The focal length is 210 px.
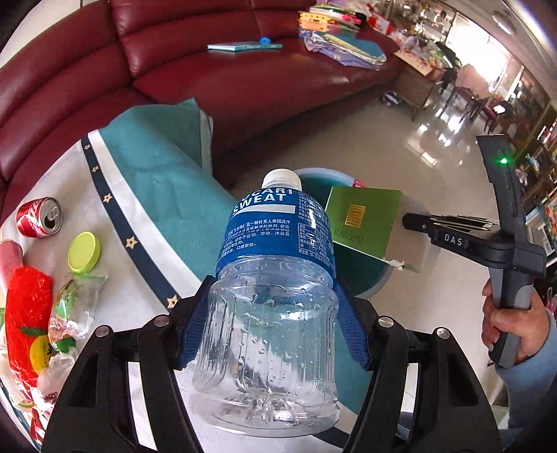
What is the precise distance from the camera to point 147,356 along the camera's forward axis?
0.170 feet

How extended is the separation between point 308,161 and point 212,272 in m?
0.863

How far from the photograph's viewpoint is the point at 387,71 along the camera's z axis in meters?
0.925

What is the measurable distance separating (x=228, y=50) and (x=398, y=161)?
1.081 meters

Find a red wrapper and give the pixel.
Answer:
[28,314]

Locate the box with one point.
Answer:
[366,220]

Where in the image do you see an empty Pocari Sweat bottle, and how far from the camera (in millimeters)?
(275, 279), 93 millimeters

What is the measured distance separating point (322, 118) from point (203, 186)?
0.768 m

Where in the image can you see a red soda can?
(38, 216)

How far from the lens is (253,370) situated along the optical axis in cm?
7.3

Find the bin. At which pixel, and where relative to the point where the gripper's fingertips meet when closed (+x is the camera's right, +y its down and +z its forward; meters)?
(313, 178), offset (0.074, -0.120, 0.236)

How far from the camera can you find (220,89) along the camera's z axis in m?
0.495

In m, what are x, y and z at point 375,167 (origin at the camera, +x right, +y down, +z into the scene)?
(0.546, -0.311, 1.012)

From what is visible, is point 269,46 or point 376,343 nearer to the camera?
point 376,343

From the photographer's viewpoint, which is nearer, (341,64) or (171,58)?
(171,58)

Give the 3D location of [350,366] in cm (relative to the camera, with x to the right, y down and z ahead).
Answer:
(8.1, 14.4, 17.5)

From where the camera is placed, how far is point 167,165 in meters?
0.265

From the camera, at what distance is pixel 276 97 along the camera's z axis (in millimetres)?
548

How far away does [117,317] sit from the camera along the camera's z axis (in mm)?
171

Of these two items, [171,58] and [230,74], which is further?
[171,58]

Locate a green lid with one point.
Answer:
(84, 251)

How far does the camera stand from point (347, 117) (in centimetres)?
120.4

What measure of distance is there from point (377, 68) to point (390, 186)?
2.163 ft
